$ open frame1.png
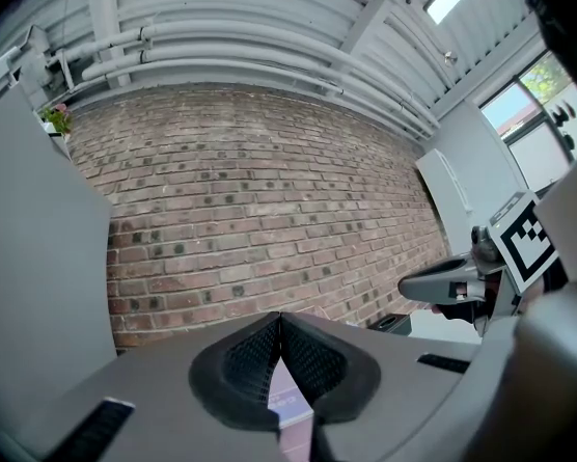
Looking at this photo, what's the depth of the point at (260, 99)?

89.5 cm

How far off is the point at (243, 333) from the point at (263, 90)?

142.5 cm

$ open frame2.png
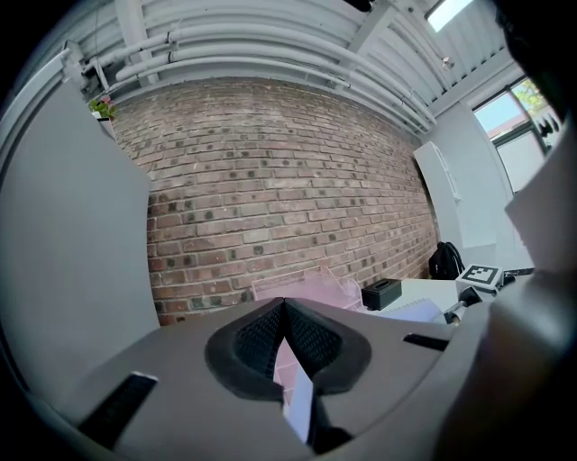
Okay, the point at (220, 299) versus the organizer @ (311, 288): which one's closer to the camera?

The point at (220, 299)

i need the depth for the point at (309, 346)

6.4 cm

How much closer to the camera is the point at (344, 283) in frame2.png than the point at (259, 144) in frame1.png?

15.0 cm

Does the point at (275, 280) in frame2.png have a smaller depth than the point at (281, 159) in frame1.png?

Yes

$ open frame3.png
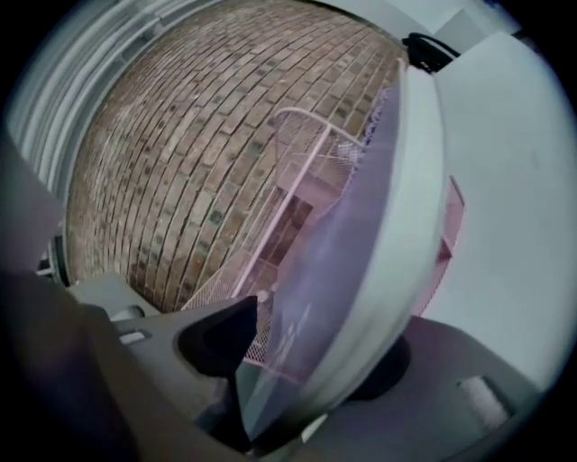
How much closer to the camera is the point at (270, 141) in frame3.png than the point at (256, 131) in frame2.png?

26.5 cm

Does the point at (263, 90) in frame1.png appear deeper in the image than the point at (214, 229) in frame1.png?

Yes

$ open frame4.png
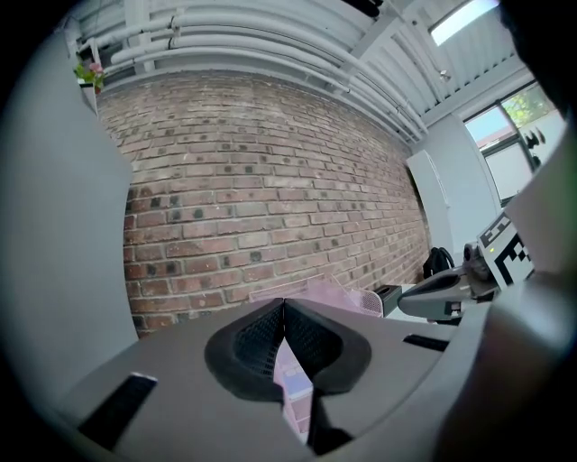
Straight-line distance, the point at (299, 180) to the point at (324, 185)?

14.5 cm

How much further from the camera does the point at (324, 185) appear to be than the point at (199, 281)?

27.8 cm

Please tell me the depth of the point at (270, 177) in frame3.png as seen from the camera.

39.9 cm

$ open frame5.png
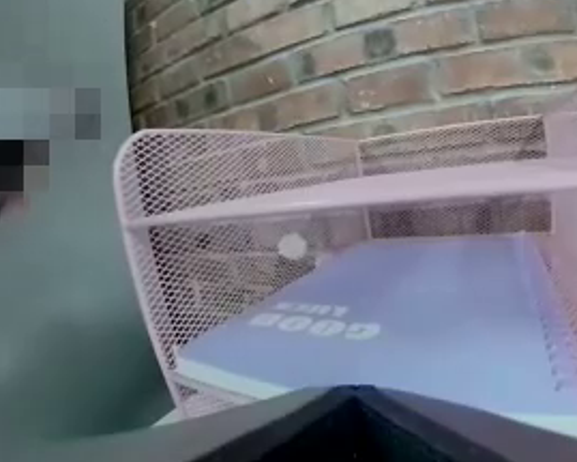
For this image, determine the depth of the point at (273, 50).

44.3 cm

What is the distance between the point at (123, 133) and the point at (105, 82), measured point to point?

9.3 cm

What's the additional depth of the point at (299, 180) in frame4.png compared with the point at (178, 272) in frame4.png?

24.5 cm

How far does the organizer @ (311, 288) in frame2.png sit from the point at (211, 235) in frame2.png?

48.1 cm

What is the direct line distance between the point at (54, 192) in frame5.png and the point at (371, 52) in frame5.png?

49.1 cm

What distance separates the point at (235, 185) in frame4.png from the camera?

49.5 cm

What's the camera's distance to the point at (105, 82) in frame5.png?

51.4 cm

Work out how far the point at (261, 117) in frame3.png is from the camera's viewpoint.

37.2 cm

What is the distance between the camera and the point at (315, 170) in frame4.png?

66.2 cm

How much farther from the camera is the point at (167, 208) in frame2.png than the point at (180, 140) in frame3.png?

11.9 cm

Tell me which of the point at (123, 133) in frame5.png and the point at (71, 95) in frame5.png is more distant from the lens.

The point at (123, 133) in frame5.png

